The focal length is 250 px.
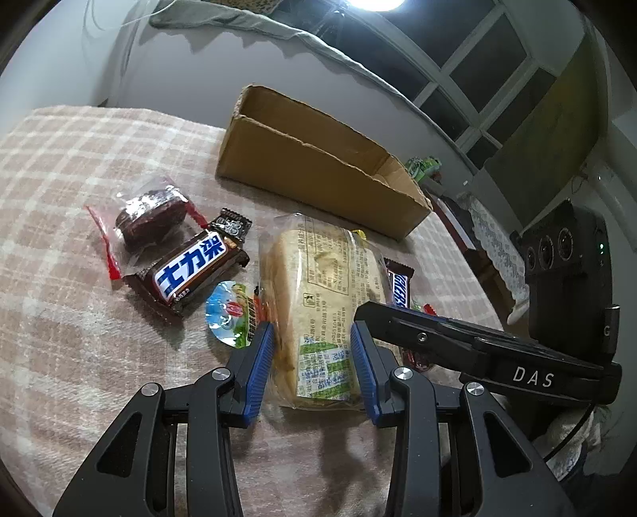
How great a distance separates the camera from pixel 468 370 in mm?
76

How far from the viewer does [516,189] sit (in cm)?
117.8

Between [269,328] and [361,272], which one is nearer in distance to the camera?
[269,328]

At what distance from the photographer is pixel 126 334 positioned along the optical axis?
0.095m

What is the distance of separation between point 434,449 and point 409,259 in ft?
0.938

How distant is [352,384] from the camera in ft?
0.363

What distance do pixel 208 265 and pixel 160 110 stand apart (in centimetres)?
69.1

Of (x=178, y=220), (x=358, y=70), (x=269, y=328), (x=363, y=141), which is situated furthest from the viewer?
(x=358, y=70)

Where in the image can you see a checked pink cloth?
(60, 167)

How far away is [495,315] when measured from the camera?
1.213 ft

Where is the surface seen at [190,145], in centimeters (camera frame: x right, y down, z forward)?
(-13.3, -12.9, 21.8)

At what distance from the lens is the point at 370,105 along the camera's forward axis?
67.7 cm

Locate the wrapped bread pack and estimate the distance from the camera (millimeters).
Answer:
(323, 302), 127 millimeters

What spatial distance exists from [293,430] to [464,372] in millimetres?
93

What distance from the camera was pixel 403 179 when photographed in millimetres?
348

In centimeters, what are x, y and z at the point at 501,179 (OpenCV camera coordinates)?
(108.4, -49.7, 105.0)

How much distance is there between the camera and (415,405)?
0.200 feet

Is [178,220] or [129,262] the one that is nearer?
[129,262]
